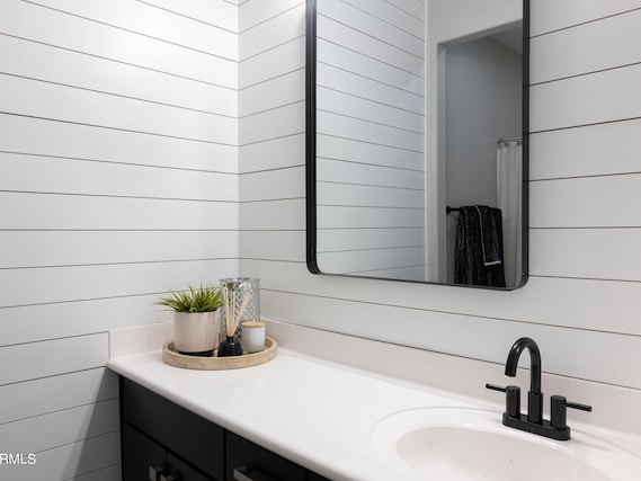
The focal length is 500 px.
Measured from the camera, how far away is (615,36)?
999mm

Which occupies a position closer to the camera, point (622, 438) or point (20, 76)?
point (622, 438)

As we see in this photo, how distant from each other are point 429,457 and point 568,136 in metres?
0.74

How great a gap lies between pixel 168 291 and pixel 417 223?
2.86 ft

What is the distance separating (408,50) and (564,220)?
639 mm

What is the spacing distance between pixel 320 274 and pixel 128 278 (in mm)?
608

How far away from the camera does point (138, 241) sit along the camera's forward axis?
5.24 ft

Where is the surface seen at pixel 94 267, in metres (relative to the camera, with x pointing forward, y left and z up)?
(1.50, 0.68, -0.08)

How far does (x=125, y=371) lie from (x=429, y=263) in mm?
920

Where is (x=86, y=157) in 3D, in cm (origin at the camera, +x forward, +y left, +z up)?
(148, 70, 25)

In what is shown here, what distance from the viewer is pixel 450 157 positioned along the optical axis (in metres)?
1.27

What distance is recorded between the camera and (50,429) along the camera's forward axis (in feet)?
4.68

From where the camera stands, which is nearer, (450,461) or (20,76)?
(450,461)

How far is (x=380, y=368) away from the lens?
55.1 inches

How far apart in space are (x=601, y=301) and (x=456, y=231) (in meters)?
0.36

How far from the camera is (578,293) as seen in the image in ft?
3.46

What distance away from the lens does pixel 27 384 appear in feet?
4.54

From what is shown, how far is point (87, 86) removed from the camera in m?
1.48

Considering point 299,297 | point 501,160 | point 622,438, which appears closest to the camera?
point 622,438

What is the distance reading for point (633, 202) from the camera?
0.98 metres

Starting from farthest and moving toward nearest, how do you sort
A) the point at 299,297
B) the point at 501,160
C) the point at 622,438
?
the point at 299,297, the point at 501,160, the point at 622,438

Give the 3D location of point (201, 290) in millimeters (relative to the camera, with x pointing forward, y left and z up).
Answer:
(1601, 384, -159)

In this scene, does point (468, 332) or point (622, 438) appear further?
point (468, 332)
